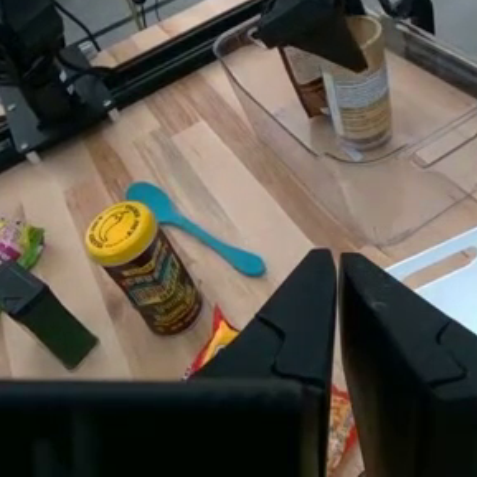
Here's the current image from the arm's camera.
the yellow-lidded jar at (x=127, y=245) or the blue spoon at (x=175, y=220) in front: yellow-lidded jar
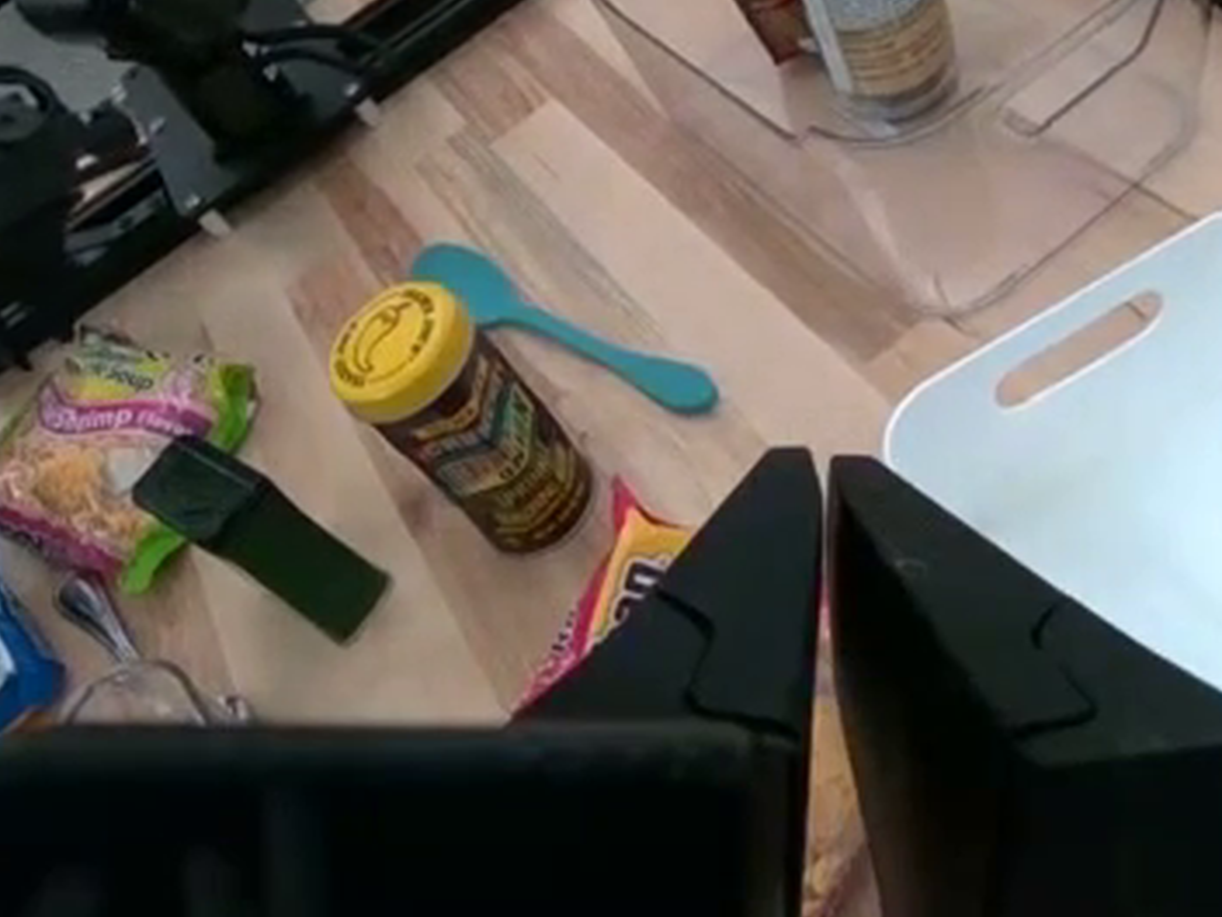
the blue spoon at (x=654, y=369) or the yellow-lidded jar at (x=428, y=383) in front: yellow-lidded jar
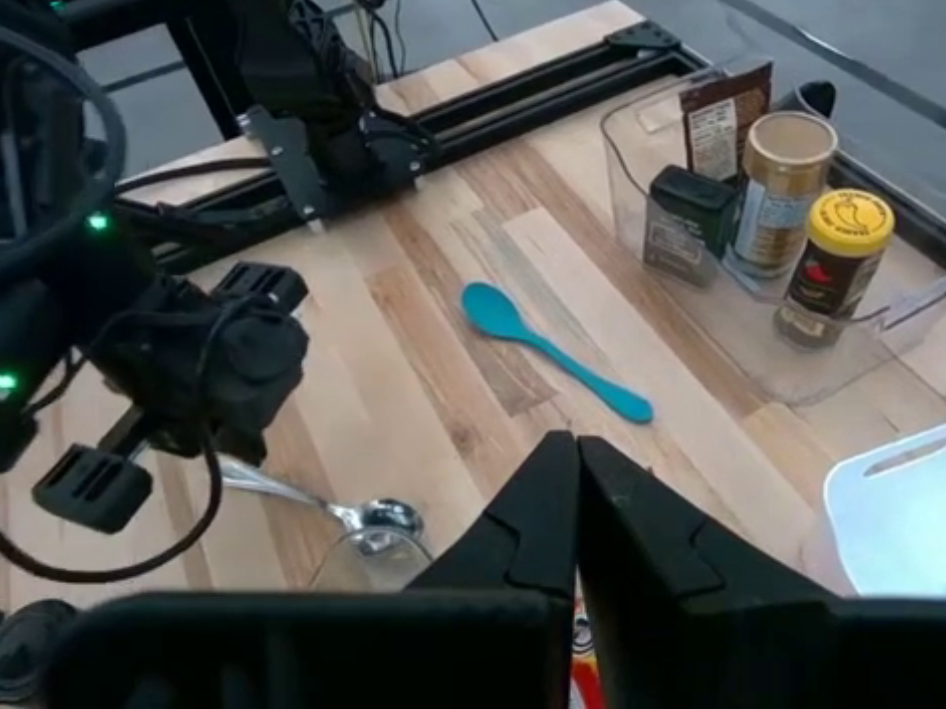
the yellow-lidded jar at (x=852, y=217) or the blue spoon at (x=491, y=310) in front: yellow-lidded jar
